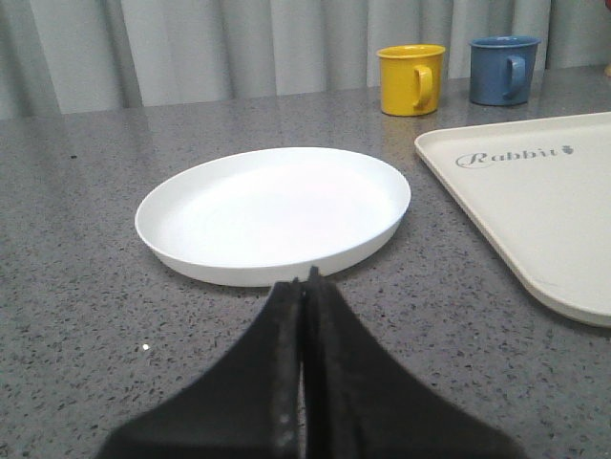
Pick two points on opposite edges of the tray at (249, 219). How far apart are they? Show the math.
Real size ≈ 17.2 cm
Edge pixels: (144, 240), (409, 190)
Size in pixels = √((409 − 144)² + (240 − 190)²) = 270 px
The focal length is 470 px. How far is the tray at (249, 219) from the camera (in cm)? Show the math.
Depth = focal length × real size / size in pixels = 470 × 17.2 / 270 = 29.9 cm
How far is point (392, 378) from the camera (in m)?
0.072
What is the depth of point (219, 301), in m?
0.248
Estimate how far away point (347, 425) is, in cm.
6.3
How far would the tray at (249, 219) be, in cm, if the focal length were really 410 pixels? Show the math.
Depth = focal length × real size / size in pixels = 410 × 17.2 / 270 = 26.1 cm
